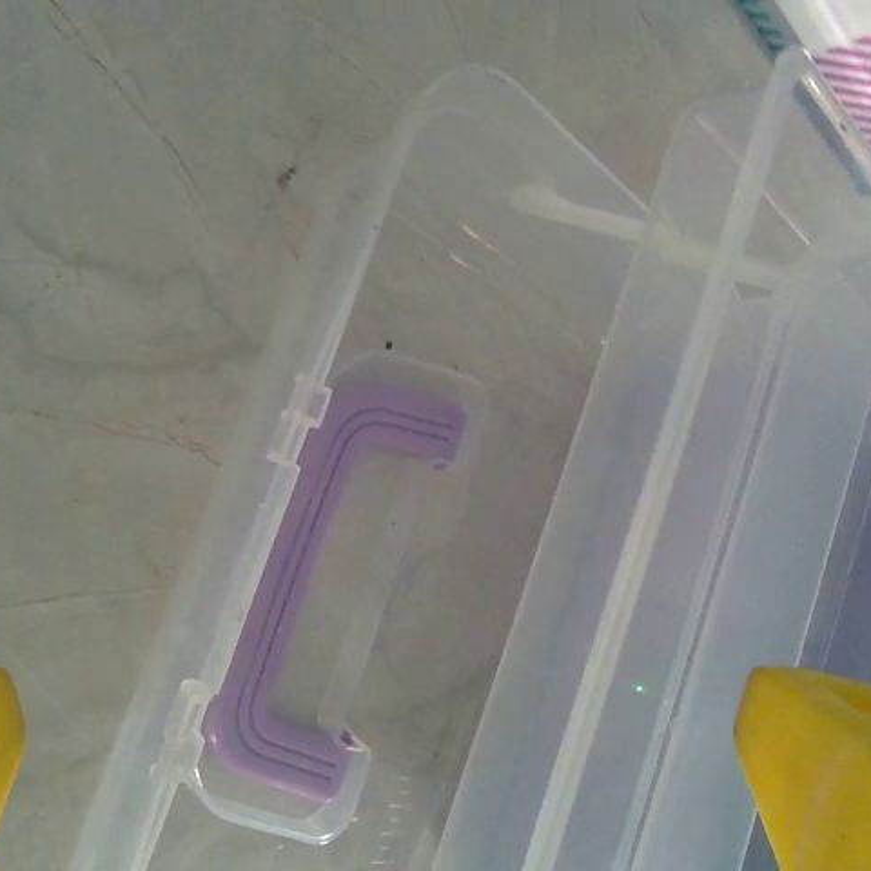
Can you tell if the lid near (x=528, y=363) is to the right of your hand?
[A] Yes
[B] No
Answer: A
Which way along the image's horizontal axis does the purple handle near (x=287, y=577) need to go to meet the lid near (x=528, y=363)? Select left or right.
[A] right
[B] left
Answer: A
If the robot picked up the lid near (x=528, y=363) and carried it over to the purple handle near (x=287, y=577), would it move up or down in the image?
[A] up
[B] down
Answer: B
